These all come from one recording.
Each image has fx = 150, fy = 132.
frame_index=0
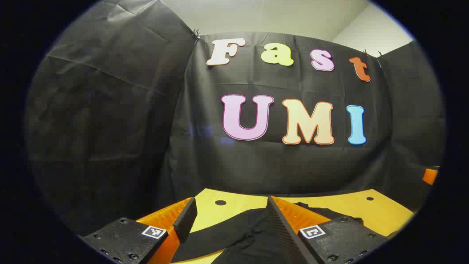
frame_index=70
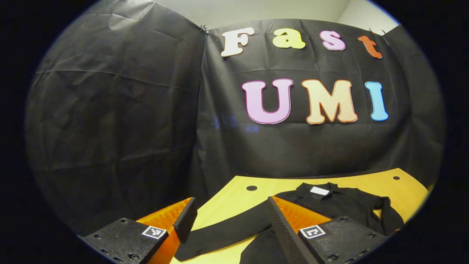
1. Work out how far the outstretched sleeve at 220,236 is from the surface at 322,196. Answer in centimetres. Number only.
40.7
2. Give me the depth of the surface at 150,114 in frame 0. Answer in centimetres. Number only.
66.5
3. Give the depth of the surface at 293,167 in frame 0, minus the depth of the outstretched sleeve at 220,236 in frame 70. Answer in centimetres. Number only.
43.5
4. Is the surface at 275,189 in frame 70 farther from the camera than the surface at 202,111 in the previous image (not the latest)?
no
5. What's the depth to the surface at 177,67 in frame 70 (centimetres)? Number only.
76.2
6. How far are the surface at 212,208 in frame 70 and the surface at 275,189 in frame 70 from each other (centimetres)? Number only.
29.4
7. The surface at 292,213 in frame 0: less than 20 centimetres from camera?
yes
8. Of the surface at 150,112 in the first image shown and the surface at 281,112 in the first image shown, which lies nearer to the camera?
surface at 150,112 in the first image shown
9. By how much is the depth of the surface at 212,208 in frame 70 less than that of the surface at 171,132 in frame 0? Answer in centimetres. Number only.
41.1
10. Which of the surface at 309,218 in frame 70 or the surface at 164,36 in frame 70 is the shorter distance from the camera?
surface at 309,218 in frame 70
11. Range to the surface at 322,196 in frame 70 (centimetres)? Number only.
41.8
